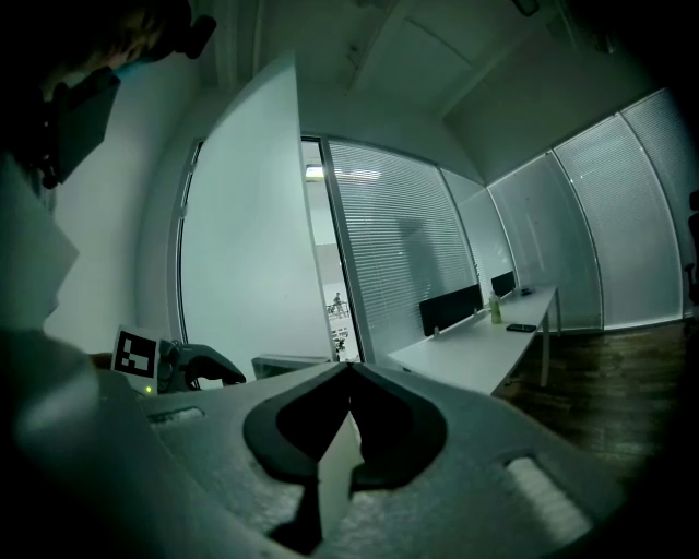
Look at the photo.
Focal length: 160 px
Compared with the surface at [377, 352], the blinds located at [393, 240] are farther from the lens by 171mm.
The camera's distance to the surface at [407, 226] comes out to 1117mm.
Depth comparison of the surface at [395, 254] and the surface at [417, 168]: the farther is the surface at [417, 168].
